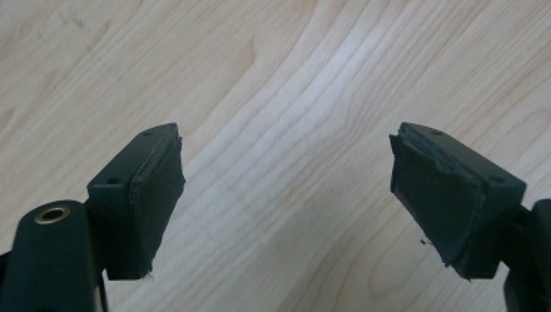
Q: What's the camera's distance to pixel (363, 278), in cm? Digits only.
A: 12.8
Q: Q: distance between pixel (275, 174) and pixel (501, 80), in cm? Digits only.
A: 10.7
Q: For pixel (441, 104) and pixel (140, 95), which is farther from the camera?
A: pixel (140, 95)
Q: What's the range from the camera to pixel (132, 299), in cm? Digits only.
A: 14.2
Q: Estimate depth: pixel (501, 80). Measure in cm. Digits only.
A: 14.3
